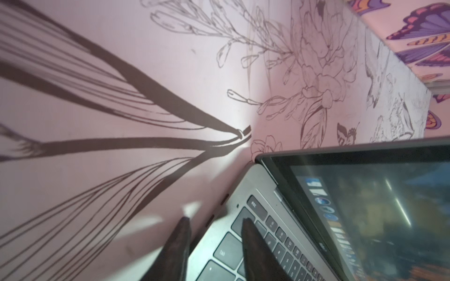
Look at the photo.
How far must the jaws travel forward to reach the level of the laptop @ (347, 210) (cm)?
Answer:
1.3
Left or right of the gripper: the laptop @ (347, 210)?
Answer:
right
